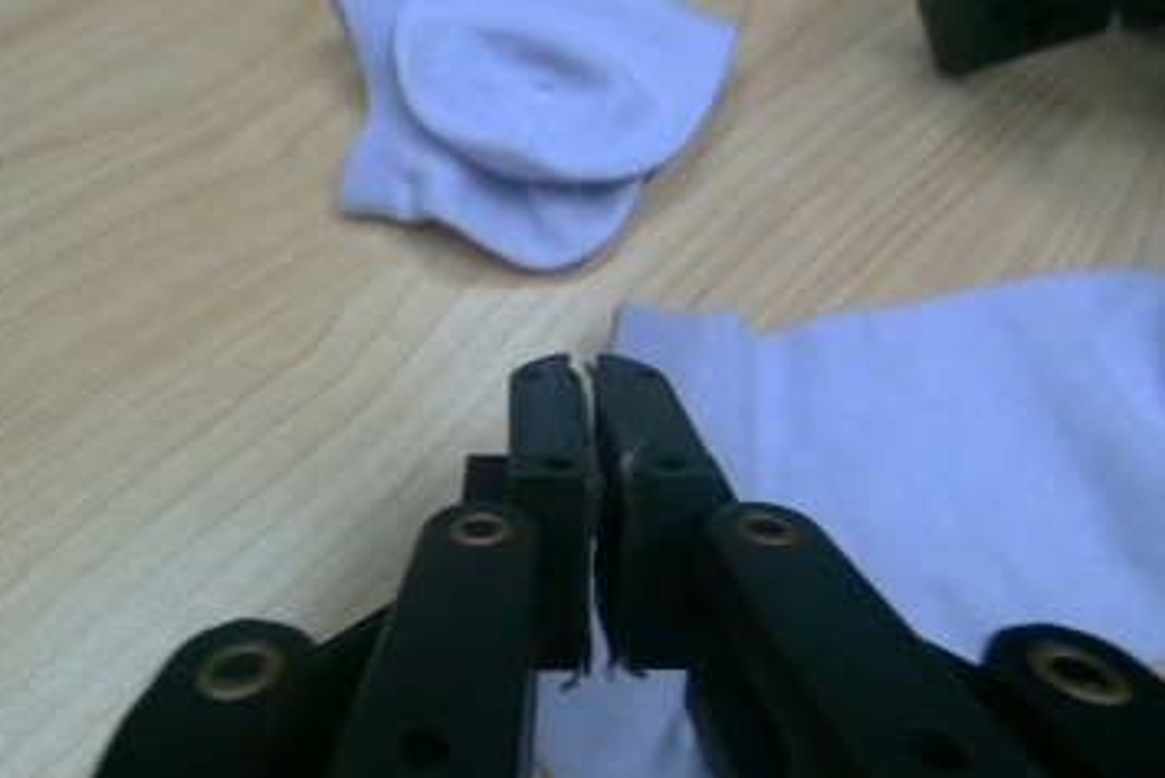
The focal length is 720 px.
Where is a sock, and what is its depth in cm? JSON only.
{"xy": [559, 86], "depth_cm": 17.8}
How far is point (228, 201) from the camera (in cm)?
17.4
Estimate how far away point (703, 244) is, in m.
0.173
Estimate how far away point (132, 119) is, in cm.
18.6
